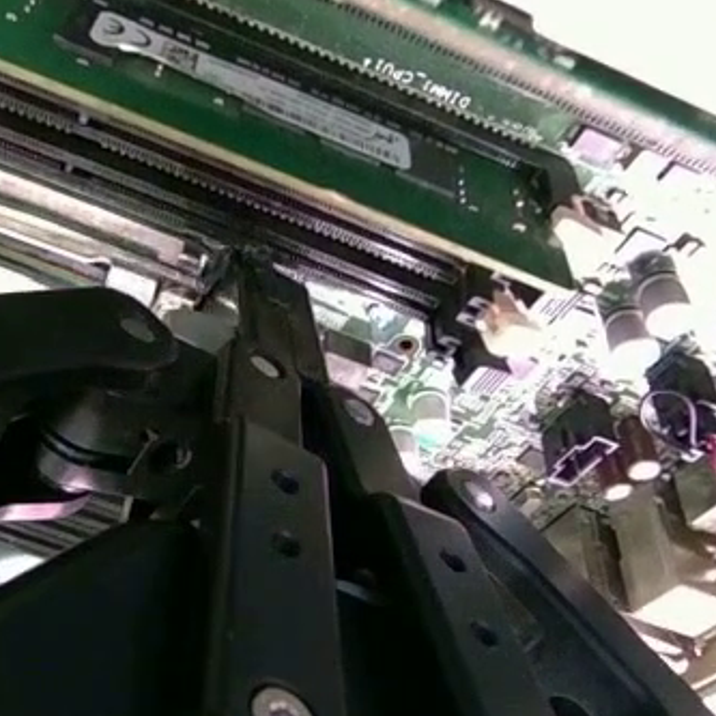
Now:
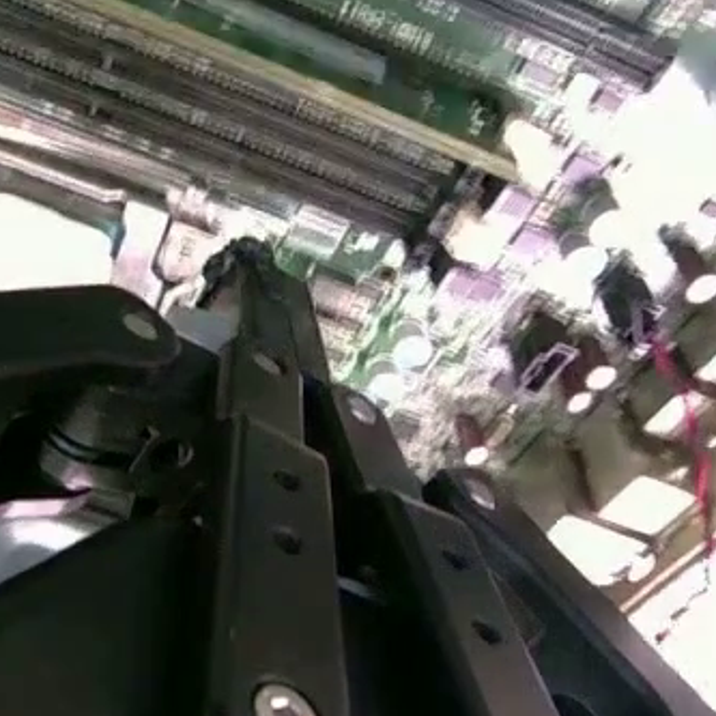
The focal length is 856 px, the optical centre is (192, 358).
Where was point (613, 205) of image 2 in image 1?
[676, 292]
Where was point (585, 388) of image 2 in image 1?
[626, 479]
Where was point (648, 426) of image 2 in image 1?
[695, 522]
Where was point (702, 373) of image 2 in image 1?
out of view
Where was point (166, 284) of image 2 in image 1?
hidden
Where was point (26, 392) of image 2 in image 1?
on the gripper
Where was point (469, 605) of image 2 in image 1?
on the gripper
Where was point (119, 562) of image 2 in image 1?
on the gripper
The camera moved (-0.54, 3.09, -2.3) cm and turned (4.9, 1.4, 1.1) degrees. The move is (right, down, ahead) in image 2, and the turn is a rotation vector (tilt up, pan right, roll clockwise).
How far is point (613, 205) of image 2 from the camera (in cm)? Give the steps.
In image 1: (676, 292)
Lens distortion: small
Corrected for the turn = (676, 292) rotated by (-4.9, -1.4, -1.1) degrees = (647, 357)
Parallax in y = 357 - 205 = 152 px
Pixels from centre = 357 - 358 = -1 px
Depth = (focal length × move down - pixels from centre × move ahead) / parallax = (856 × 3.09 - (-1) × (-2.3)) / 152 = (2645.04 - 2.3) / 152 = 2642.74 / 152 = 17.4 cm
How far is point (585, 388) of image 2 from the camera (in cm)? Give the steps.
In image 1: (626, 479)
Lens distortion: small
Corrected for the turn = (626, 479) rotated by (-4.9, -1.4, -1.1) degrees = (609, 545)
Parallax in y = 545 - 388 = 157 px
Pixels from centre = 545 - 358 = 187 px
Depth = (focal length × move down - pixels from centre × move ahead) / parallax = (856 × 3.09 - 187 × (-2.3)) / 157 = (2645.04 - (-430.1)) / 157 = 3075.14 / 157 = 19.6 cm
